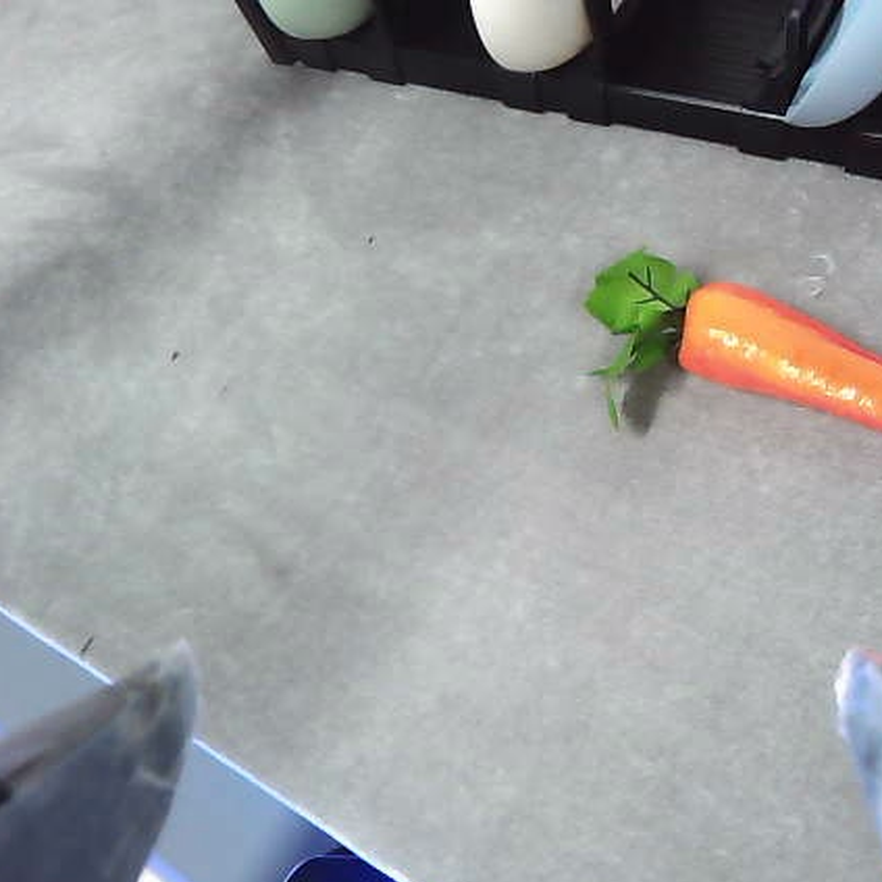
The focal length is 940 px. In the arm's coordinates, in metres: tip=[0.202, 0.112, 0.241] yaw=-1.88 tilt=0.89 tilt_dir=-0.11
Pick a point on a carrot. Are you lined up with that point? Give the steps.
Carrot: pixel (843, 369)
Spot straight below the gripper: (668, 873)
Error right in the picture ~ 0.082 m
Error up in the picture ~ 0.176 m
Picture right, in the arm's axes = (cos(yaw), sin(yaw)) = (cos(-1.88), sin(-1.88)) = (-0.304, -0.953)
Picture up, in the arm's axes = (-sin(yaw), cos(yaw)) = (0.953, -0.304)
Move = error right * picture right + error up * picture up = 0.082 * (-0.304, -0.953) + 0.176 * (0.953, -0.304) = (0.143, -0.132) m
Goal = tip + move = (0.202, 0.112) + (0.143, -0.132) = (0.345, -0.020) m
Length of the move = sqrt(0.143**2 + (-0.132)**2) = 0.195 m
Lined up (within 0.02 m)? 0.195 >= 0.02, so no
